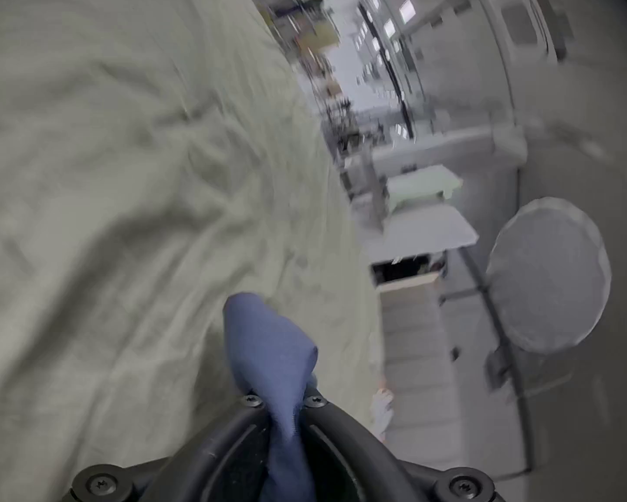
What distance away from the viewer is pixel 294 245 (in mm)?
341

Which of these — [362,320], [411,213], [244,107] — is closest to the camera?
[244,107]

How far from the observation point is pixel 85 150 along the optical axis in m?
0.084

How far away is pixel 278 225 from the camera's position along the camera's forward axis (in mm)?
306

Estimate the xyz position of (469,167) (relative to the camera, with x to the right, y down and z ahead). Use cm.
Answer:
(405.7, -220.8, 546.5)

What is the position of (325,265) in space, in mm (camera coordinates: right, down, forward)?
(22, 27, 469)

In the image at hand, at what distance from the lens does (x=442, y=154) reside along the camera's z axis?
17.730ft

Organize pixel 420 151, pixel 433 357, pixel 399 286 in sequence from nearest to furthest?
pixel 433 357 < pixel 399 286 < pixel 420 151

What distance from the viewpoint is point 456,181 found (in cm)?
378.5

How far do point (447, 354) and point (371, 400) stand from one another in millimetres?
547

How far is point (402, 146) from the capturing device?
5.537 meters

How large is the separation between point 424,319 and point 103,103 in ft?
4.478

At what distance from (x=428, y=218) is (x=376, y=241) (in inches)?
37.16

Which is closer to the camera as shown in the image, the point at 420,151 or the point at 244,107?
the point at 244,107

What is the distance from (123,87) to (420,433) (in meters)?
1.204

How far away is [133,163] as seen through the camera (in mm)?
116

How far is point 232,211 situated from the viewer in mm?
216

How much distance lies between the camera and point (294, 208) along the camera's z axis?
37.7cm

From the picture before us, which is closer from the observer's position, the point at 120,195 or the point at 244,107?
the point at 120,195

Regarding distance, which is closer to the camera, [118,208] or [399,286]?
[118,208]

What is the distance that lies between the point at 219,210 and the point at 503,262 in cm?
168.0

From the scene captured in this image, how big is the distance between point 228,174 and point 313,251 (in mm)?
223

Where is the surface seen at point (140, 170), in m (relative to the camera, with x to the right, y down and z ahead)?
(-0.102, -0.052, 0.120)
